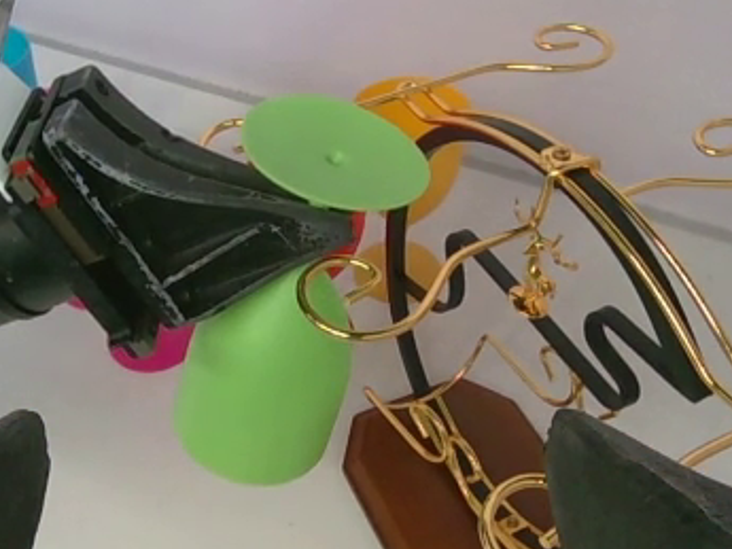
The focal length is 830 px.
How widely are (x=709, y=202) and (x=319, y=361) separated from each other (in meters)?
0.541

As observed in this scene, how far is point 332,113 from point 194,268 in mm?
84

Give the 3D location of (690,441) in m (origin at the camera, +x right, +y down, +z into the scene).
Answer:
(0.233, 0.121, 0.606)

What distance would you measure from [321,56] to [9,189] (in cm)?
59.7

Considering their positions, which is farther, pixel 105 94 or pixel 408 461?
pixel 408 461

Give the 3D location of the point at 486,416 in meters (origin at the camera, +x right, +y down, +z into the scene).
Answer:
(0.087, 0.104, 0.604)

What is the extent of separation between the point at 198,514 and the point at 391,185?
33.0 cm

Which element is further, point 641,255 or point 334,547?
point 334,547

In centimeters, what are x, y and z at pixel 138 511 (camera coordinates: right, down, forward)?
(-15.6, 16.3, 54.8)

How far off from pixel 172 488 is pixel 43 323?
0.645 ft

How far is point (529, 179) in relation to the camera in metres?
0.815

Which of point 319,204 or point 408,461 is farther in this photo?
point 408,461

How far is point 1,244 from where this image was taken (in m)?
0.312

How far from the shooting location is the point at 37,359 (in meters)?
0.636

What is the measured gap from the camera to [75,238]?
11.81 inches

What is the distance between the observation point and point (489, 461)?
0.577 m

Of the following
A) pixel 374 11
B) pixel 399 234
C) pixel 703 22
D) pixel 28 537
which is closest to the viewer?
pixel 28 537

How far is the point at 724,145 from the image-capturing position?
735 mm

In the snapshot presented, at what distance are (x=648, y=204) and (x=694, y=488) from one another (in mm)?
734

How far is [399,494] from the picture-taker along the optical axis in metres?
0.553

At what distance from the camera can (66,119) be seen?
0.941 feet

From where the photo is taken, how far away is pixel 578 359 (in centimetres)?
39.2

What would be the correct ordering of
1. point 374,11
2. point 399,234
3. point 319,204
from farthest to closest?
1. point 374,11
2. point 399,234
3. point 319,204
